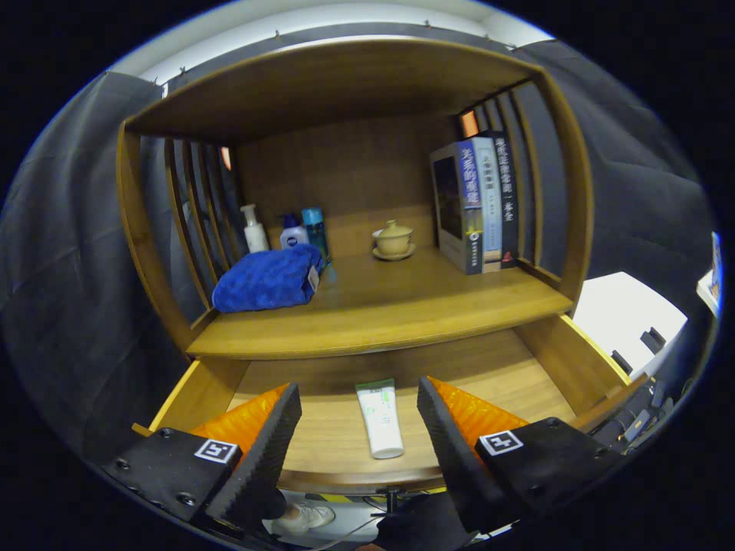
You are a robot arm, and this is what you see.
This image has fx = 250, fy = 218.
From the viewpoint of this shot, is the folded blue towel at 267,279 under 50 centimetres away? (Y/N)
Y
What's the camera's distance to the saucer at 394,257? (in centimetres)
Approximately 51.1 centimetres
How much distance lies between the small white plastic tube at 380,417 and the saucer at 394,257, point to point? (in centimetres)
Approximately 35.2 centimetres
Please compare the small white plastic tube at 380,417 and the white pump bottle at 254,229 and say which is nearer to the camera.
The small white plastic tube
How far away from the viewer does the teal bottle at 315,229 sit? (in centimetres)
Approximately 50.9 centimetres
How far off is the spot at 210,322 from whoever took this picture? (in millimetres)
Approximately 344 millimetres
